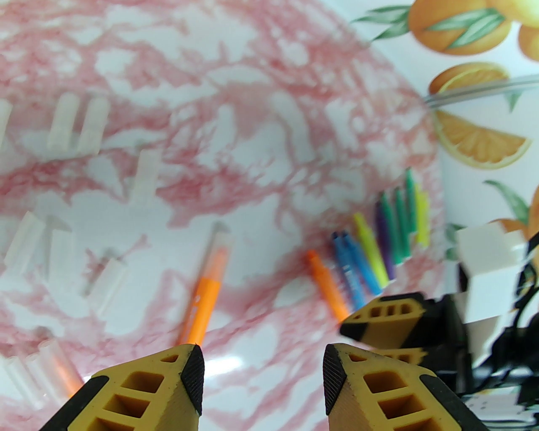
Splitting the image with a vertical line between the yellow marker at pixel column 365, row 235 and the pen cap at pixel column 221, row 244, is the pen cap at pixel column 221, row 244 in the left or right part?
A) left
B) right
A)
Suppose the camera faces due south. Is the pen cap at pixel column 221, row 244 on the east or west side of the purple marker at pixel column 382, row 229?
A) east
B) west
A)
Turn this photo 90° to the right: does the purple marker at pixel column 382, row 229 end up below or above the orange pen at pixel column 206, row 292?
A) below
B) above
A)
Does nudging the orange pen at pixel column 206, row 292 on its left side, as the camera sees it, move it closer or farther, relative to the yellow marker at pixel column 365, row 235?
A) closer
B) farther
A)
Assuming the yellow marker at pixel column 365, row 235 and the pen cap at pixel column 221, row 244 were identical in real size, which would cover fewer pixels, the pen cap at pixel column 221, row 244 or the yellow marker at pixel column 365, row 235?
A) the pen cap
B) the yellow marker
B)
